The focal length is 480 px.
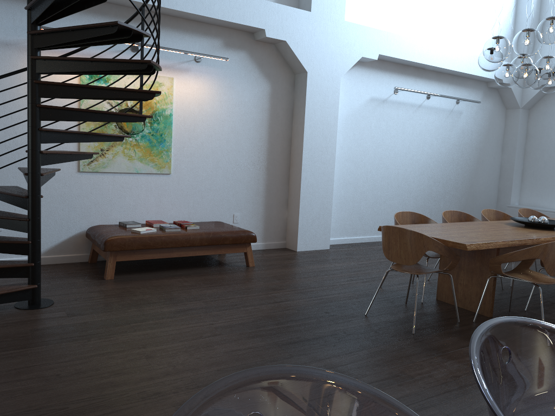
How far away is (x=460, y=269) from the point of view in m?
4.63

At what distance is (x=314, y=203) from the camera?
23.1ft

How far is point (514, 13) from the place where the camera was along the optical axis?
9499 mm

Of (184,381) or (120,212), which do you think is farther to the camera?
(120,212)

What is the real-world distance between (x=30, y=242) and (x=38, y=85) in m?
1.28

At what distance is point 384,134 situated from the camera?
26.3ft

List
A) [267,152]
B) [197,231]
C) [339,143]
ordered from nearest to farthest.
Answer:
[197,231] → [267,152] → [339,143]

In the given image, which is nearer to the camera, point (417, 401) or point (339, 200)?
point (417, 401)

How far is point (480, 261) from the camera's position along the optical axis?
4.45m

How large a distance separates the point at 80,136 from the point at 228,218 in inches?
106

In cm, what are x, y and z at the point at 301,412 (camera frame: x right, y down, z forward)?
(4, 34, 80)

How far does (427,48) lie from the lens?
25.9ft

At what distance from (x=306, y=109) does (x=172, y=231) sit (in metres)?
2.64

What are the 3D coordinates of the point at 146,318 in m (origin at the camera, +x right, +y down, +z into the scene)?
(-1.06, 0.90, 3.88)

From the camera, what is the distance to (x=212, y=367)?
3067mm

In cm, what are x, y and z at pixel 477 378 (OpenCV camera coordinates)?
(38, 32, 91)

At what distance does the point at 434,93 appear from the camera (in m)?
8.15

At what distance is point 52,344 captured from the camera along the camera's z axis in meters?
3.28

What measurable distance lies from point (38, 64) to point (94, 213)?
2.22 m

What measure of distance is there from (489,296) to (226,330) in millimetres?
2427

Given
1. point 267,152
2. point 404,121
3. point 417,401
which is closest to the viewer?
point 417,401

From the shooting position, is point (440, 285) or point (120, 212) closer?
point (440, 285)

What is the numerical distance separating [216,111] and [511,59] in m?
6.62
